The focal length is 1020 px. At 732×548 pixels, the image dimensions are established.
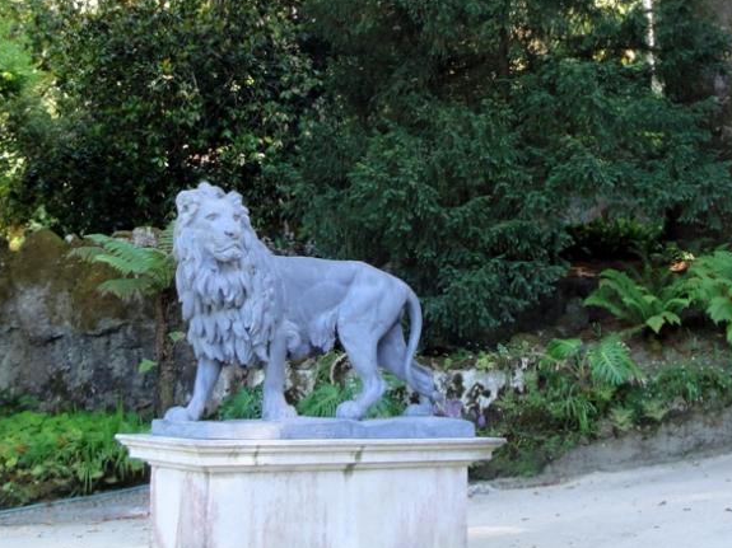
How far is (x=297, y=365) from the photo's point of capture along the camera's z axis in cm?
958

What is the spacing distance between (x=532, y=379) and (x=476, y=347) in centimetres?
89

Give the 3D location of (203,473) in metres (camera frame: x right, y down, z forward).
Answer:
(-0.73, 0.90, 4.53)

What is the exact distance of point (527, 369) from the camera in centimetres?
919

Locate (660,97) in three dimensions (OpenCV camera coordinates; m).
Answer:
(2.83, -1.70, 10.13)

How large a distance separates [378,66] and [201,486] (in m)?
7.01

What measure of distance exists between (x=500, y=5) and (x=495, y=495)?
4544mm

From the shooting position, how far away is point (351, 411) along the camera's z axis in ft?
16.8

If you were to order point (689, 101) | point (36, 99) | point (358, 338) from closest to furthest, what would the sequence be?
point (358, 338) → point (689, 101) → point (36, 99)

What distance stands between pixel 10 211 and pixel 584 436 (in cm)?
831

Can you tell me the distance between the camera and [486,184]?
984 centimetres

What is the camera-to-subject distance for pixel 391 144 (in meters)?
9.83

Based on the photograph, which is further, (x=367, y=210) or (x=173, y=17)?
(x=173, y=17)

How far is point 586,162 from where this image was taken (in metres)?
9.33

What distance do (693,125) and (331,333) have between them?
6.01 meters

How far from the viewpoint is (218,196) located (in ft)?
16.2

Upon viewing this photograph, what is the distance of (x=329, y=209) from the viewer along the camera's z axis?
391 inches

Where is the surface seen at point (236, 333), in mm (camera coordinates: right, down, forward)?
(-635, 293, 4954)

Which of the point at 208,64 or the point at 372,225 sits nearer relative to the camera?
the point at 372,225

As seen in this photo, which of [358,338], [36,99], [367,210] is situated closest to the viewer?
[358,338]

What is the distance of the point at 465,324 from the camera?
940 centimetres

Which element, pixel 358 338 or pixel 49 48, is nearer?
pixel 358 338

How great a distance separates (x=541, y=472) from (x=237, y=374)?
310cm
